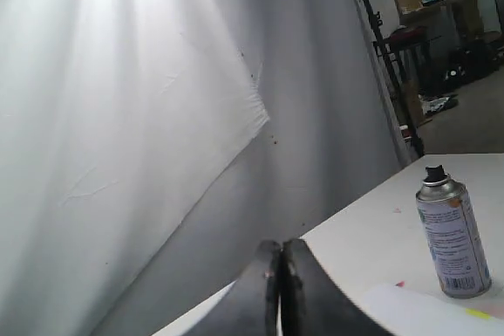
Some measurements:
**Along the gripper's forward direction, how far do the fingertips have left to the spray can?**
0.345 m

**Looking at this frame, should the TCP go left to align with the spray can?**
nope

